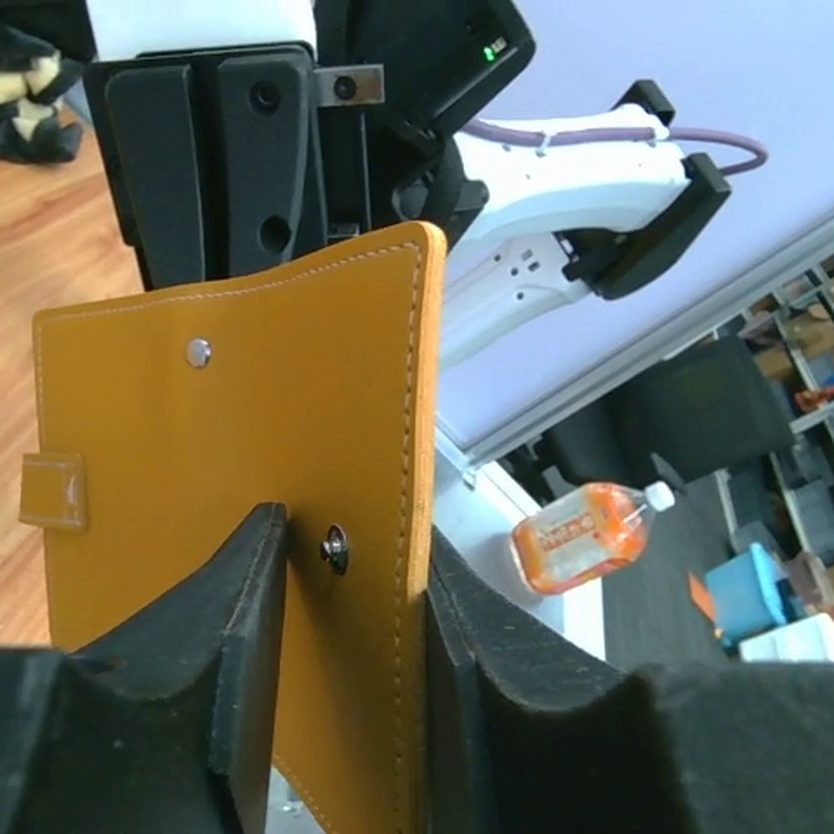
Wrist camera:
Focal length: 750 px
left or right of the gripper, the leather at pixel 294,424?
left
The leather at pixel 294,424 — how far ahead of the fingertips along the approach axis (centimetres)? Number only.
0.8
